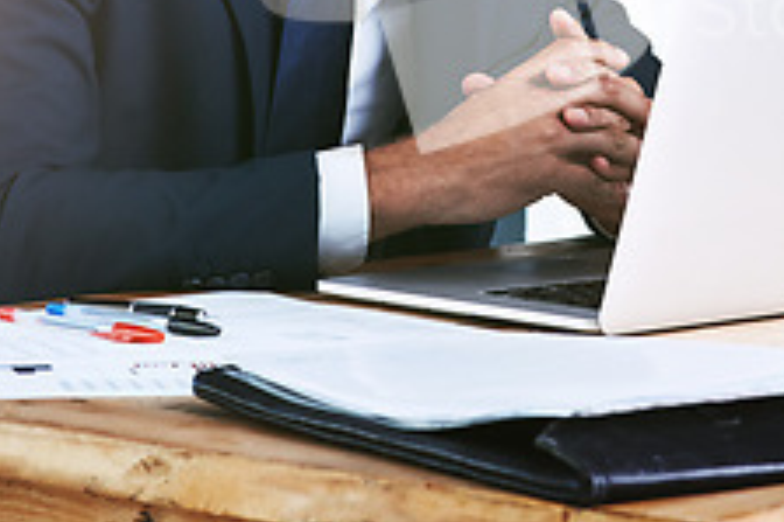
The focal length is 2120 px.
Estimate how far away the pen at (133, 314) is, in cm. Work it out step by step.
Opposite edges: (45, 312), (213, 321)
Physical size across the line of sight ≈ 11.3 cm
Size in pixels = √((213 − 45)² + (321 − 312)²) = 168 px
Depth = focal length × physical size / size in pixels = 2120 × 11.3 / 168 = 142.6 cm
